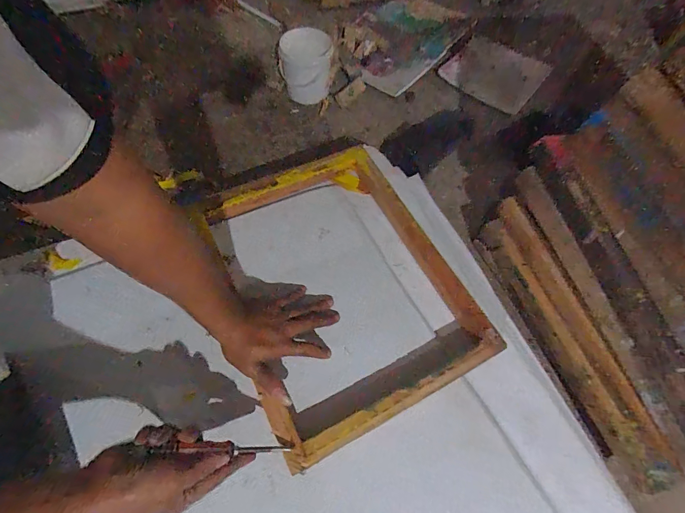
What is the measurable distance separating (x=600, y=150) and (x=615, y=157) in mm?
22

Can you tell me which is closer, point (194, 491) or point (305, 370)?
point (194, 491)

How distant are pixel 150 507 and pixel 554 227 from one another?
25.76 inches

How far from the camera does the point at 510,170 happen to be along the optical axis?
631 mm

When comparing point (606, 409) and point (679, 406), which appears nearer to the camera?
point (679, 406)

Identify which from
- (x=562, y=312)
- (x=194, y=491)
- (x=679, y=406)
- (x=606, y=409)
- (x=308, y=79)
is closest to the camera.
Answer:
(x=194, y=491)

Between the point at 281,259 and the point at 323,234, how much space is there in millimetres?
91

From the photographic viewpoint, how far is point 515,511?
1.532ft

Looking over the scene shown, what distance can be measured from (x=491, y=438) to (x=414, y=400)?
12.2 centimetres

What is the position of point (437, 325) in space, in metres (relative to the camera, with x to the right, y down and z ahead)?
(0.157, 0.113, 0.588)

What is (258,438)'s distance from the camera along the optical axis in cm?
48.9

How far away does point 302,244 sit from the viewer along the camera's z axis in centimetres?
65.1

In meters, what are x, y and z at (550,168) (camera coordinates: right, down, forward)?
(0.330, -0.141, 0.568)

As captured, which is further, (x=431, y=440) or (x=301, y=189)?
(x=301, y=189)

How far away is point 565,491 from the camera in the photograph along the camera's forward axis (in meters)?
0.472

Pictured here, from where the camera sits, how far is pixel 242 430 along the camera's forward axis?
0.493 metres

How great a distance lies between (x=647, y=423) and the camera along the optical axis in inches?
18.83

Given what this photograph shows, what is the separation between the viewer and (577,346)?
0.567 m

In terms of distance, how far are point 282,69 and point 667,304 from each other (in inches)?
32.94

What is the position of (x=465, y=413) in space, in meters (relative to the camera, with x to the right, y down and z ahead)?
(0.175, 0.225, 0.510)

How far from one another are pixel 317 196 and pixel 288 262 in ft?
0.469

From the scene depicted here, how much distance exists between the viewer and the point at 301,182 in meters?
0.672

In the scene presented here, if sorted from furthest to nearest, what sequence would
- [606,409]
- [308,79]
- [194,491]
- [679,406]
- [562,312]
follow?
[308,79] > [562,312] > [606,409] > [679,406] > [194,491]
